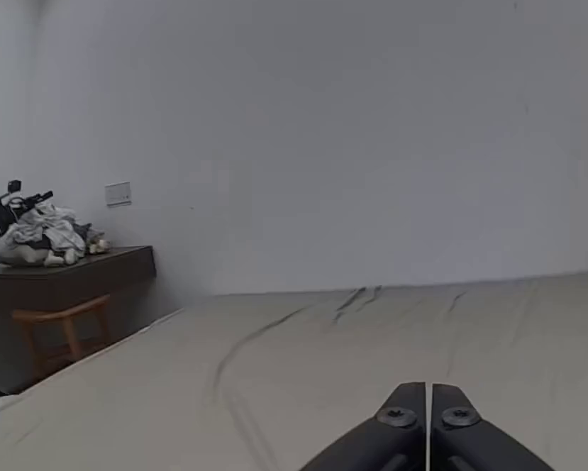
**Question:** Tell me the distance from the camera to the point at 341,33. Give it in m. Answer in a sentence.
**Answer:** Measured from the camera, the point at 341,33 is 1.40 m away.

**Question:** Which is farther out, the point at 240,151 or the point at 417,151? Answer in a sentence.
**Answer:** Of the point at 240,151 and the point at 417,151, the more distant from the viewpoint is the point at 240,151.

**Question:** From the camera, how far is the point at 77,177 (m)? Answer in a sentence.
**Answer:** The point at 77,177 is at a depth of 1.99 m.

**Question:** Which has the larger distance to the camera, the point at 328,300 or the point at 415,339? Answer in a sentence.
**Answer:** Given the point at 328,300 and the point at 415,339, the farther one from the lens is the point at 328,300.

